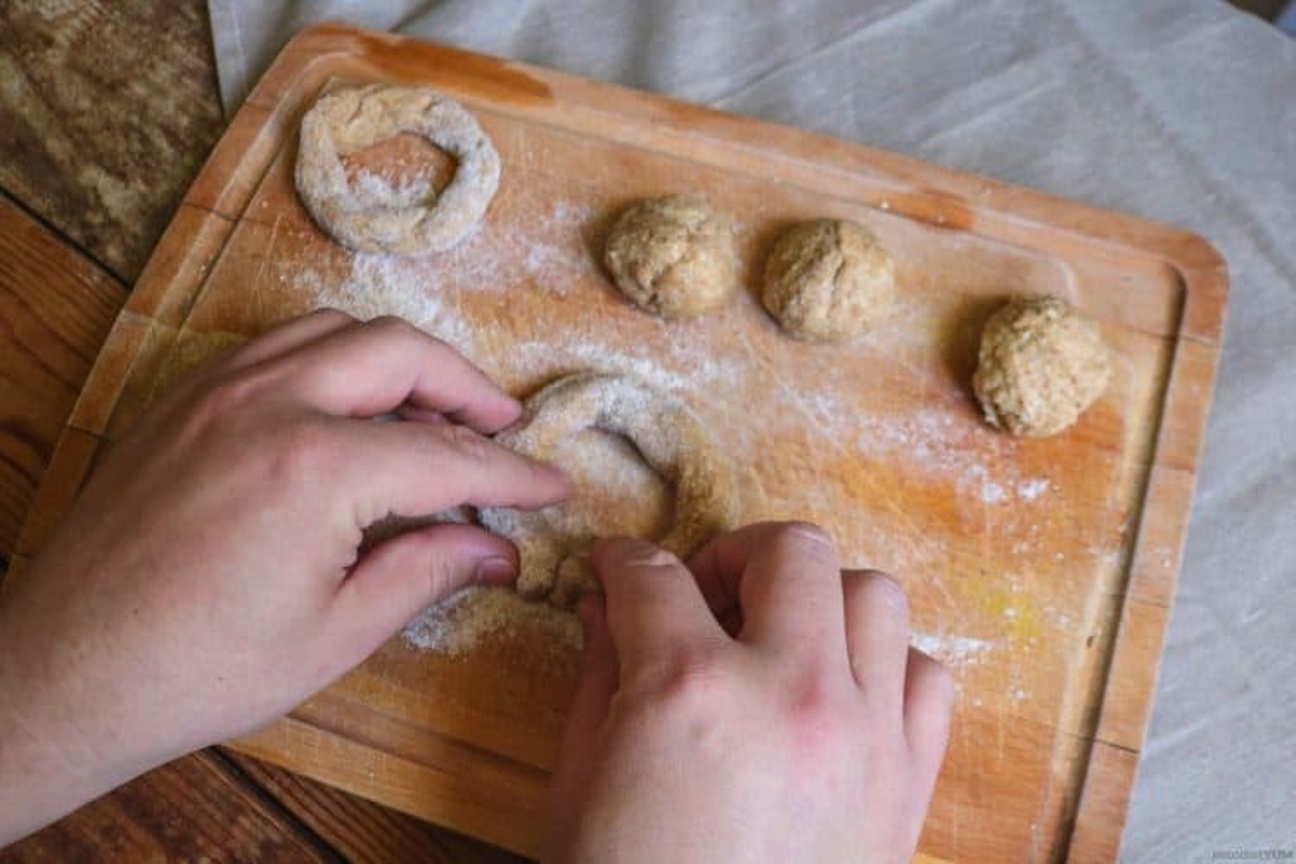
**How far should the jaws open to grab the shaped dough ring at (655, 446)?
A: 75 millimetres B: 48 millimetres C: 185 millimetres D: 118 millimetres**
A

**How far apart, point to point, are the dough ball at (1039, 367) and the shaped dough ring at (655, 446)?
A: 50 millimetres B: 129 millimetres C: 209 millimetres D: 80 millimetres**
B

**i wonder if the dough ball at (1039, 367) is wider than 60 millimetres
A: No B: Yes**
A

